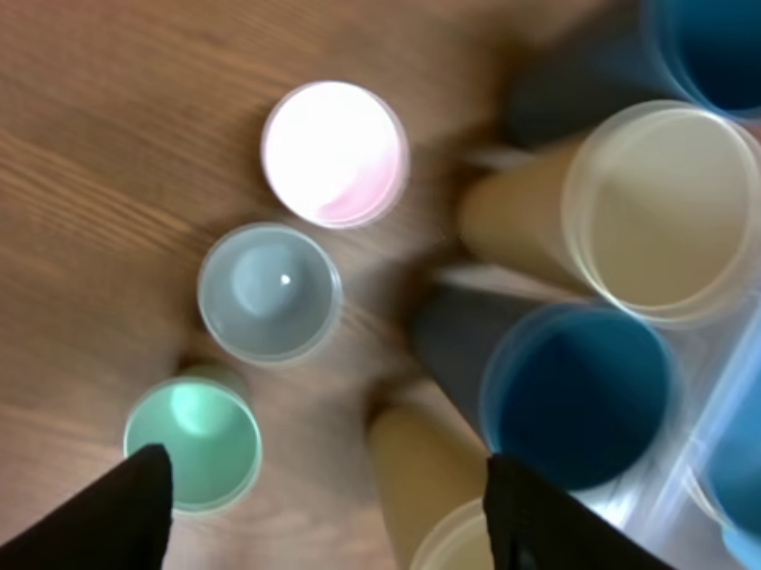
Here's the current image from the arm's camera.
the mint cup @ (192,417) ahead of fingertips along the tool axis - 8.6 inches.
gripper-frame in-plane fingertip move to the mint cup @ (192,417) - Left: 3.9 inches, down: 6.8 inches.
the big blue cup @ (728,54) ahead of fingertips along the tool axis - 8.4 inches.
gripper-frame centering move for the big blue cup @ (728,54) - Right: 7.9 inches, up: 2.5 inches.
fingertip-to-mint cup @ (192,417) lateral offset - Left: 3.9 inches.
